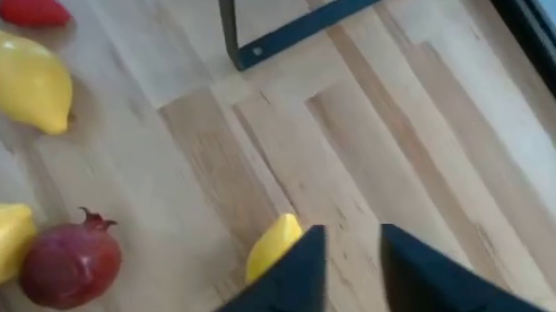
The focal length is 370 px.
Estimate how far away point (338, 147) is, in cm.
27.8
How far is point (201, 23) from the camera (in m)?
0.272
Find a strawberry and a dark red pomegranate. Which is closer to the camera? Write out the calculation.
Strawberry: pixel (23, 3), depth ≈ 22.3 cm
Dark red pomegranate: pixel (69, 266), depth ≈ 19.1 cm
Comparison: 19.1 < 22.3
Closer: dark red pomegranate
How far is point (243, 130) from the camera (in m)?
0.267
